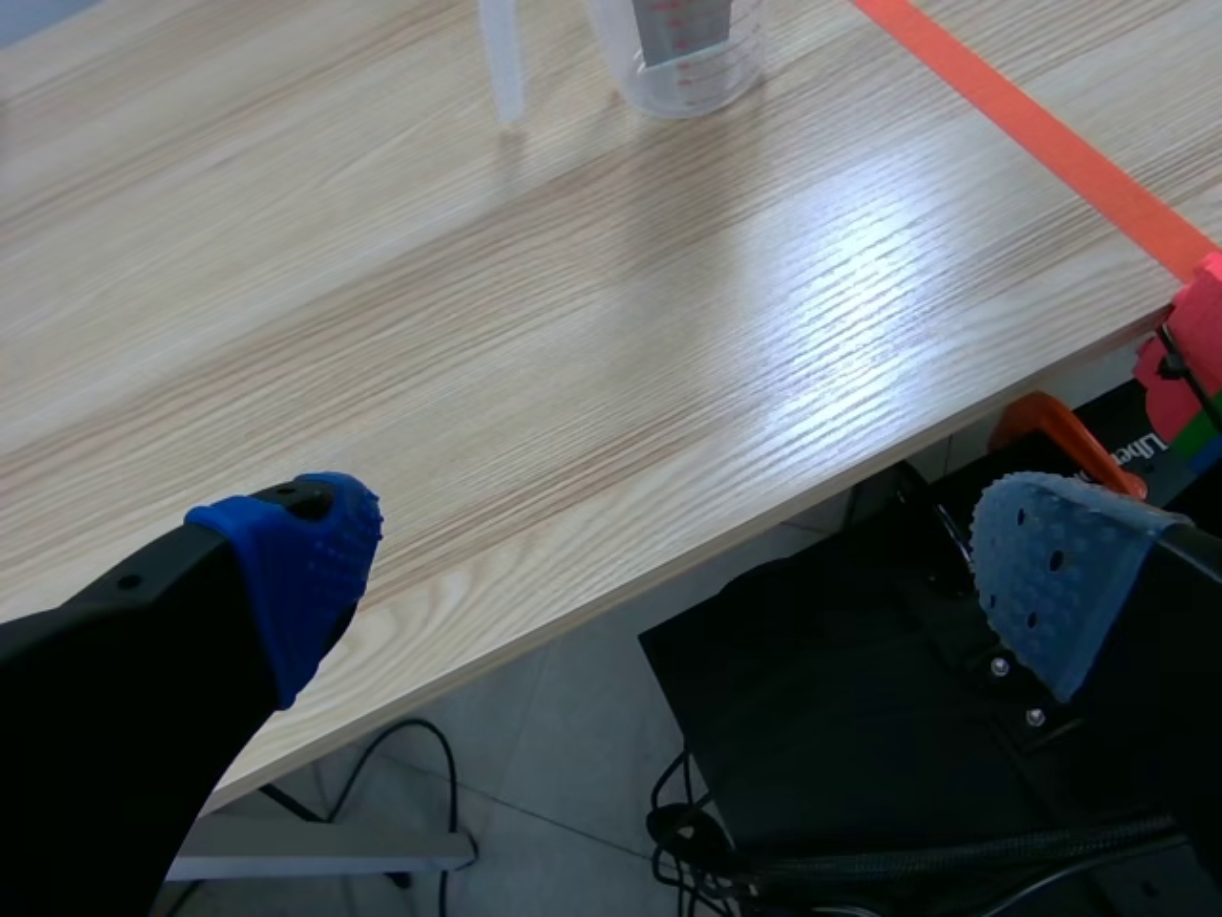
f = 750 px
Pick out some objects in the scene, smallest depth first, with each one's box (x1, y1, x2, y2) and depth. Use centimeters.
- orange tape strip: [853, 0, 1218, 283], 27.8 cm
- clear plastic cup: [479, 0, 768, 122], 33.3 cm

